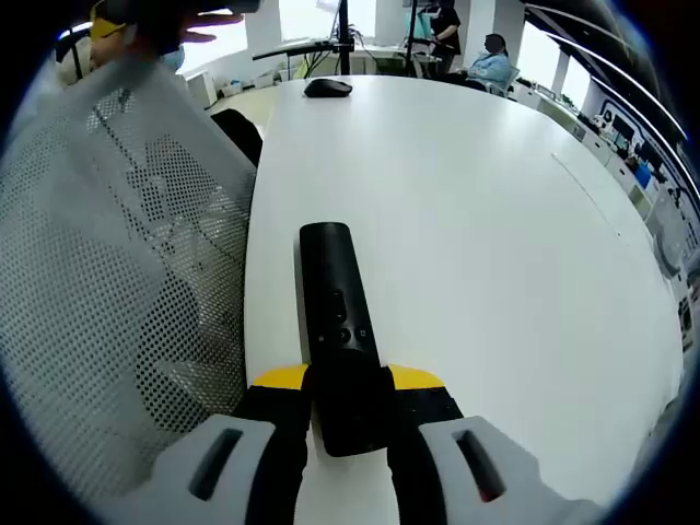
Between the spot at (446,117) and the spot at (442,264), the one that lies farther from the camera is the spot at (446,117).
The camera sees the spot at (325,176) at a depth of 22.3 cm.
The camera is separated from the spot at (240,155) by 22.2 cm.
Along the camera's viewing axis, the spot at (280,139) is 27.7 cm out.
